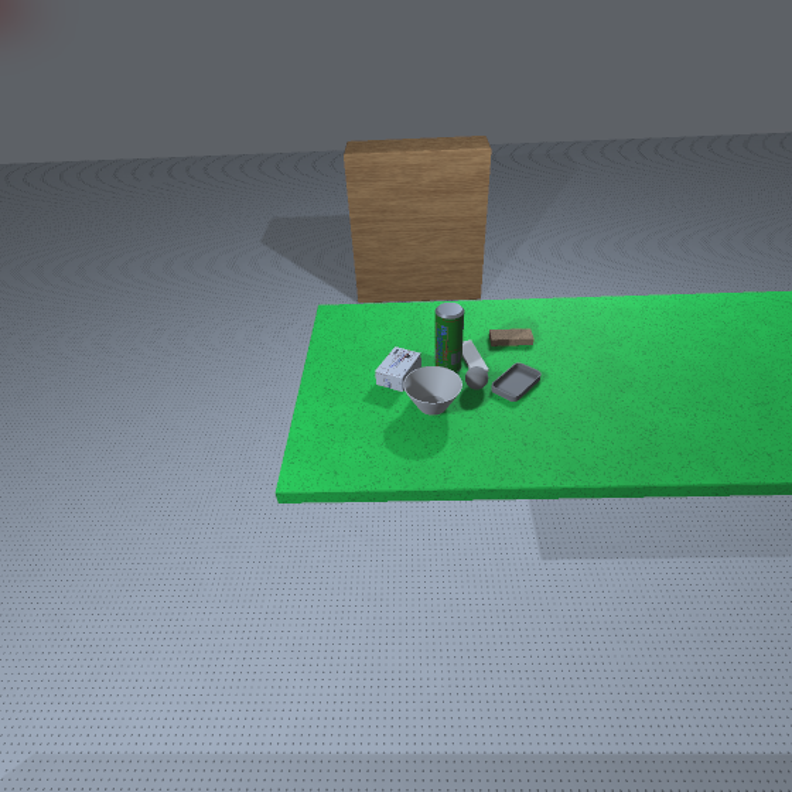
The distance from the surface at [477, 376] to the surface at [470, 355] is 10.9 centimeters.
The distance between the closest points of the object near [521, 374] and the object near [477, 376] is 0.9 centimeters.
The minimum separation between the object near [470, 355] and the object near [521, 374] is 3.3 centimeters.
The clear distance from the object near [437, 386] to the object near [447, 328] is 4.1 centimeters.
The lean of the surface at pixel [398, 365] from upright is 90°.
